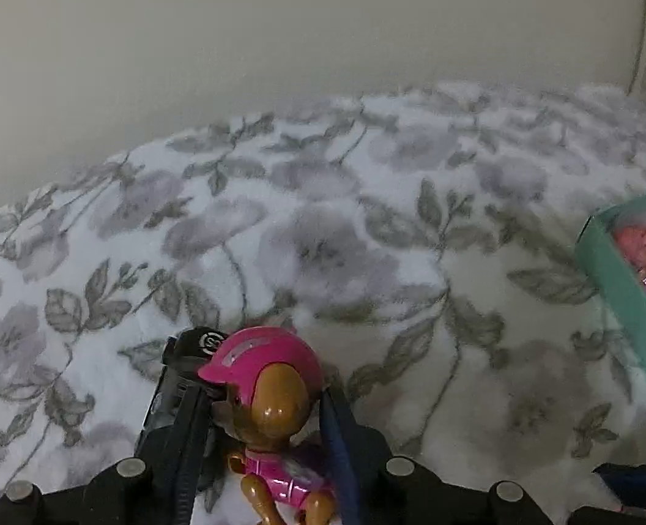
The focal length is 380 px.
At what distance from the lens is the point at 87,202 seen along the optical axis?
259 mm

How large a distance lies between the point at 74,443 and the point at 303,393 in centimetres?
12.8

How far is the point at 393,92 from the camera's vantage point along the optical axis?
1.095ft

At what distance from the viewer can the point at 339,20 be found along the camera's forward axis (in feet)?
0.976

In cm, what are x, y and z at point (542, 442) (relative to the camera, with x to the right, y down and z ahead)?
(10.2, 7.5, 13.3)

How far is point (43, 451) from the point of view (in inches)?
5.24

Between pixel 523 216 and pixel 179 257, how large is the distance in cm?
21.9

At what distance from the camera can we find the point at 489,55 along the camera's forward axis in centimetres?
35.0

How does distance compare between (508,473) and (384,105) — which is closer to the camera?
(508,473)

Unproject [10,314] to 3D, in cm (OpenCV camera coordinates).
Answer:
(-21.5, 3.1, 19.2)

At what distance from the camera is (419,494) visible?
0.217 ft

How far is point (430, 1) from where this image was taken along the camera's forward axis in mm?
299

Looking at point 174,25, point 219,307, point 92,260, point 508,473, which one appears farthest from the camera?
point 174,25

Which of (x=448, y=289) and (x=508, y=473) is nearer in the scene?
(x=508, y=473)

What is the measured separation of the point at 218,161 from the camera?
273mm

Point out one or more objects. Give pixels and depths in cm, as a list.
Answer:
- flowered blanket (323, 248): 20.6 cm
- toy dog (281, 432): 10.0 cm

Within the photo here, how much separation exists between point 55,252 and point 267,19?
0.865 feet

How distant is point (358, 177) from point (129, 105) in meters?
0.224
